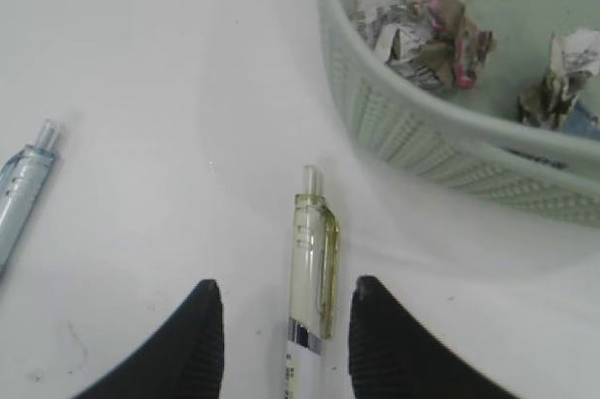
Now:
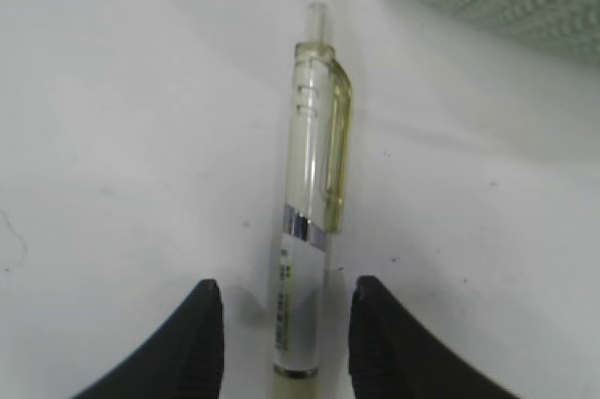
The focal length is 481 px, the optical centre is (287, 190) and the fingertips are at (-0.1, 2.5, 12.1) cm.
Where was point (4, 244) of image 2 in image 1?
[69, 347]
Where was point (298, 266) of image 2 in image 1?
[300, 367]
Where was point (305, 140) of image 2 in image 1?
[303, 266]
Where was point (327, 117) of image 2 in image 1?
[320, 248]
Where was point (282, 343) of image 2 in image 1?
out of view
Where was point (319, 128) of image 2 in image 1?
[314, 257]
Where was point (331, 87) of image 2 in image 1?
[323, 226]
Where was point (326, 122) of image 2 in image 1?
[319, 252]
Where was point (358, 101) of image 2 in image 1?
[344, 235]
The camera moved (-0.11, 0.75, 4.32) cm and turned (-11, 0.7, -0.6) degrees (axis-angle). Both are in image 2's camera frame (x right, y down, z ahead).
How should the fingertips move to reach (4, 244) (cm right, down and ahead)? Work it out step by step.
Same point in image 1: (69, 347)
Lens distortion: small
With the camera's turn undone = (69, 347) rotated by (11, -0.7, 0.6) degrees = (70, 248)
Shift in x = 70 - 4 = 66 px
Pixels from centre = 70 - 287 = -217 px
Depth = (focal length × move right - pixels from centre × move ahead) / shift = (481 × (-0.11) - (-217) × 4.32) / 66 = (-52.91 - (-937.44)) / 66 = 884.53 / 66 = 13.4 cm
Right of the camera = (x - centre x) × depth / focal length = (4 - 287) × 13.4 / 481 = -7.9 cm
Down from the camera = (y - centre y) × depth / focal length = (244 - 190) × 13.4 / 481 = 1.5 cm
From the fingertips = (right, down, depth) - fingertips = (-7.9, 1.5, 13.4) - (-0.1, 2.5, 12.1) = (-7.8, -1.0, 1.3) cm
Between the fingers? no
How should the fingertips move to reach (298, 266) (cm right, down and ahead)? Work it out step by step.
Same point in image 1: (300, 367)
Lens distortion: small
With the camera's turn undone = (300, 367) rotated by (11, -0.7, 0.6) degrees = (292, 268)
Shift in x = 292 - 298 = -6 px, too small to triangulate
Depth by eye ≈ 12.2 cm
Right of the camera = (x - centre x) × depth / focal length = (298 - 287) × 12.2 / 481 = 0.3 cm
Down from the camera = (y - centre y) × depth / focal length = (266 - 190) × 12.2 / 481 = 1.9 cm
From the fingertips = (right, down, depth) - fingertips = (0.3, 1.9, 12.2) - (-0.1, 2.5, 12.1) = (0.4, -0.6, 0.1) cm
Between the fingers? yes
